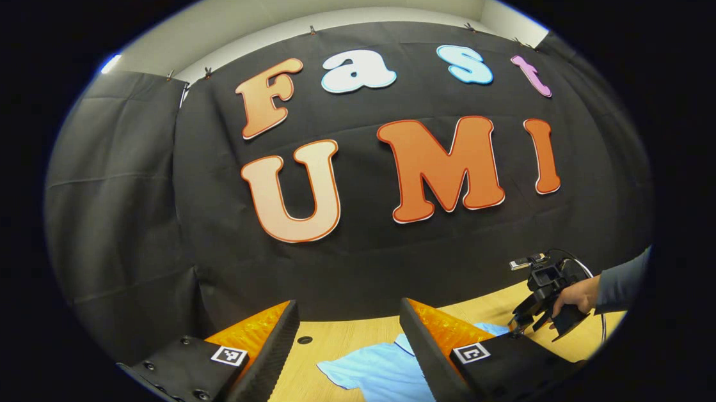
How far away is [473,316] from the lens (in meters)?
0.490

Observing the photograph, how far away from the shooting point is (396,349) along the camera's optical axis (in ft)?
1.389

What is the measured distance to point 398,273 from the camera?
1.982 ft

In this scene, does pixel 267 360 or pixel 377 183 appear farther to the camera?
pixel 377 183

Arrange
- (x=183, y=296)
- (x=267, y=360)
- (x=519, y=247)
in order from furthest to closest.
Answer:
(x=519, y=247)
(x=183, y=296)
(x=267, y=360)

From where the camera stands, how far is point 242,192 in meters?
0.605

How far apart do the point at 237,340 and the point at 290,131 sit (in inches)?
24.77

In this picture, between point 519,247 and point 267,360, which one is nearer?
point 267,360

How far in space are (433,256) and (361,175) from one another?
36.1cm

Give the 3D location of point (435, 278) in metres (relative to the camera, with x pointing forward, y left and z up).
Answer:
(0.601, -0.262, -0.289)

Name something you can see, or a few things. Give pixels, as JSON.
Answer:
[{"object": "blue shirt", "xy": [381, 384]}]

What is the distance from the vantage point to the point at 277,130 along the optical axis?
0.590 metres

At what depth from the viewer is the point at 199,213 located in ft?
1.872

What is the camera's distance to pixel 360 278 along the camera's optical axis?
612 mm

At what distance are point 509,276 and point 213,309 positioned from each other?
1.156 metres

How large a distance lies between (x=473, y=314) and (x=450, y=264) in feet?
0.728

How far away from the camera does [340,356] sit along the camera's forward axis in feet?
1.398

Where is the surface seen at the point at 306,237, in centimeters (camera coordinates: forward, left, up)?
(59.6, 15.7, -12.4)
